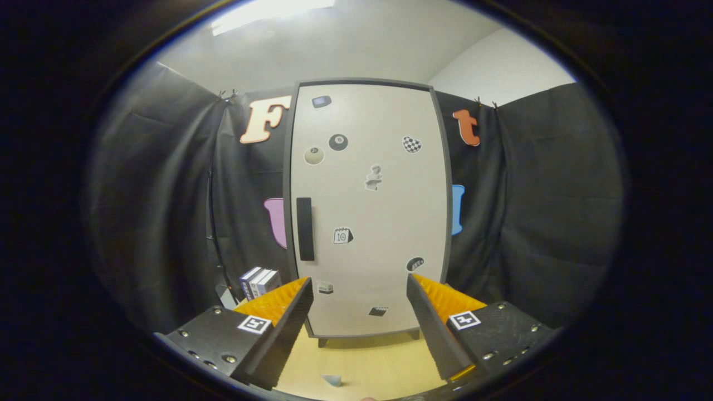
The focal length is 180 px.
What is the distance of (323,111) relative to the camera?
0.378m

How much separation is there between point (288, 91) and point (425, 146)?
3.004 feet

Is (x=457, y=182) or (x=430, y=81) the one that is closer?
(x=457, y=182)

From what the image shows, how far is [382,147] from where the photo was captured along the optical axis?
39.5 centimetres

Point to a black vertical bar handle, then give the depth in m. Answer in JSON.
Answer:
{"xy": [304, 229], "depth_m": 0.371}

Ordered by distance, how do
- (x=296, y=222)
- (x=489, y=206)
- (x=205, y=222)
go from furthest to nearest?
(x=489, y=206) > (x=205, y=222) > (x=296, y=222)

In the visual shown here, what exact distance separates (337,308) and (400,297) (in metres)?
0.168

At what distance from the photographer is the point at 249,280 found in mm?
551

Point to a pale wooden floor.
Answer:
[367, 362]

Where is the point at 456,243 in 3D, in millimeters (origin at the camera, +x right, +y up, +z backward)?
(567, -243, -950)

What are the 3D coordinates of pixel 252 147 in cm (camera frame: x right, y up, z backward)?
(-56.8, 36.4, -79.2)

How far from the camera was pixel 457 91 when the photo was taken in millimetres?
1370

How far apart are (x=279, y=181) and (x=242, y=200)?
0.237m

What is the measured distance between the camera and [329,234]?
1.282 feet

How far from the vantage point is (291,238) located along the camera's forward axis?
1.238 feet

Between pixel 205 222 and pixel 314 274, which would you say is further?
pixel 205 222

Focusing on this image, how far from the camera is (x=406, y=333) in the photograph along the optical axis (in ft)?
1.707

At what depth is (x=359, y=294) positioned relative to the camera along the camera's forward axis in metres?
0.407

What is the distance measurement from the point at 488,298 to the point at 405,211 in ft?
4.354
